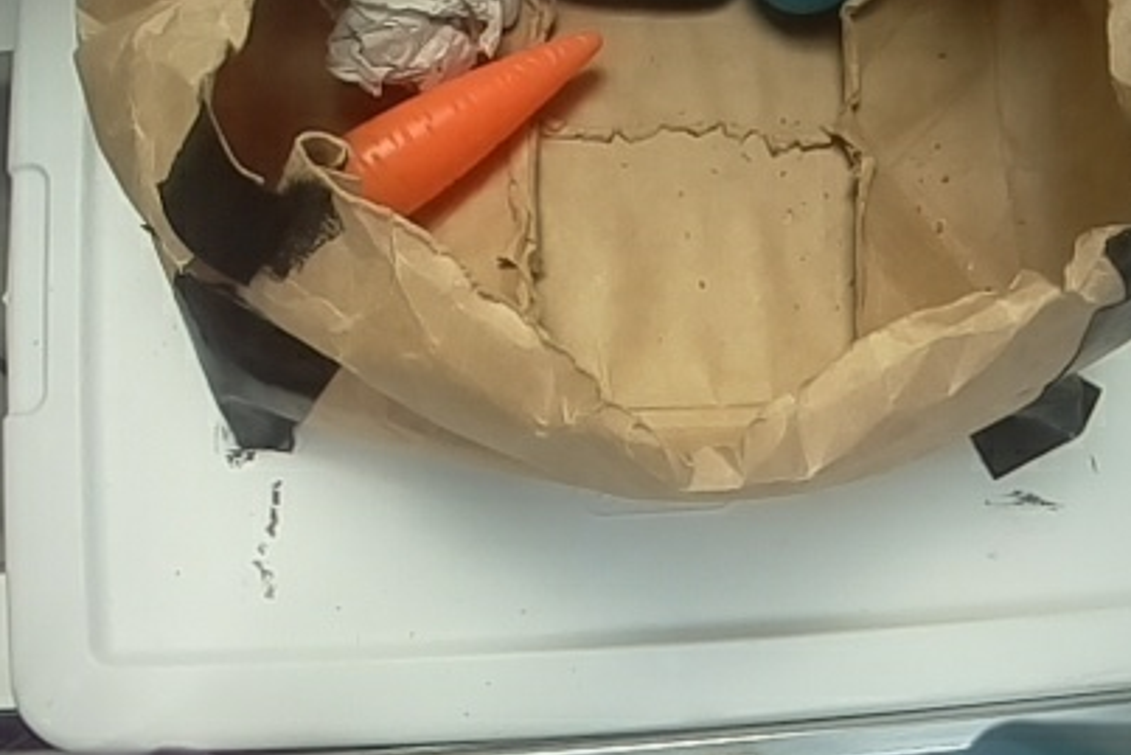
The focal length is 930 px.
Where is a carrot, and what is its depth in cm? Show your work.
Position in the image: (416, 150)
Edges: (458, 76), (499, 143)
Span in the image = √((499 - 458)² + (143 - 76)²) = 79 px
Physical span ≈ 2.3 cm
Depth = focal length × physical span / span in the image = 930 × 2.3 / 79 = 27.1 cm
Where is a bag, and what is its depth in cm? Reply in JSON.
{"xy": [775, 259], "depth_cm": 29.0}
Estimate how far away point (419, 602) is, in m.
0.28
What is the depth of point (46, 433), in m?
0.29
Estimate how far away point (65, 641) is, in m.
0.28
